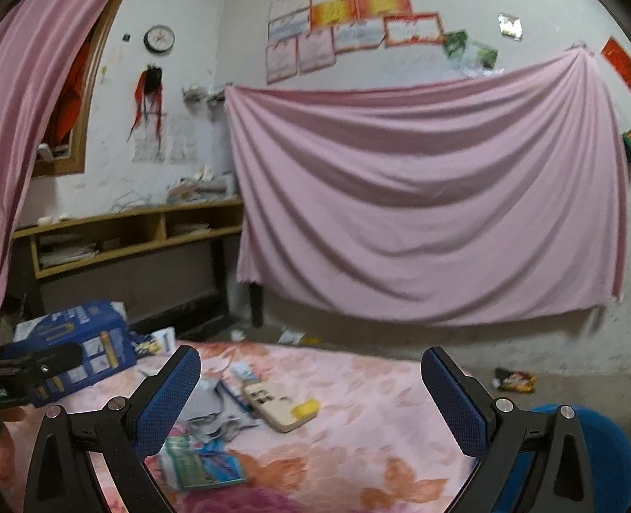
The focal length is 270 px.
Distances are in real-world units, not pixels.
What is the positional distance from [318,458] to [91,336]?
0.290 metres

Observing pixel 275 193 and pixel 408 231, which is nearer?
pixel 408 231

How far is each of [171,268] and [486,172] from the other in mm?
1498

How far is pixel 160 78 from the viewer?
0.919 m

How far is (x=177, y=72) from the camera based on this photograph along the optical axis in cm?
106.7

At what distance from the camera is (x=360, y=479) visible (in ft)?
0.485

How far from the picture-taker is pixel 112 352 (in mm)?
247

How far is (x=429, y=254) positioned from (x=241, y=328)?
104.8cm

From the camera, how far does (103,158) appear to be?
0.835 metres

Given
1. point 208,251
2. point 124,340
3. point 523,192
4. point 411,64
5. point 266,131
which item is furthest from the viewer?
point 208,251

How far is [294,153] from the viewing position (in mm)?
1096

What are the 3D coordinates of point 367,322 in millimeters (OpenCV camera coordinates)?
(240, 298, 1162)

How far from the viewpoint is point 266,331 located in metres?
1.362

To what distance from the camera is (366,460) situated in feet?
0.554

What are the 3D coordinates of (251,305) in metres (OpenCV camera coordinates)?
(-0.353, 0.266, 1.405)

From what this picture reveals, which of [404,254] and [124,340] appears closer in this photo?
[124,340]

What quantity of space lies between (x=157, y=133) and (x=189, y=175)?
31.1 cm

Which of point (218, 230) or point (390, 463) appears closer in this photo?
point (390, 463)

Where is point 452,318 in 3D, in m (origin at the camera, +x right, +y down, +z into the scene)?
(0.522, 0.226, 0.885)

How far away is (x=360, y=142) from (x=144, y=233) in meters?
0.932

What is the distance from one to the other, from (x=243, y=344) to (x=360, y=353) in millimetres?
913

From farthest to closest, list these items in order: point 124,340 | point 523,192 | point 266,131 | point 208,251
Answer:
point 208,251 > point 266,131 > point 523,192 > point 124,340

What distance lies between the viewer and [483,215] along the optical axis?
0.807 meters
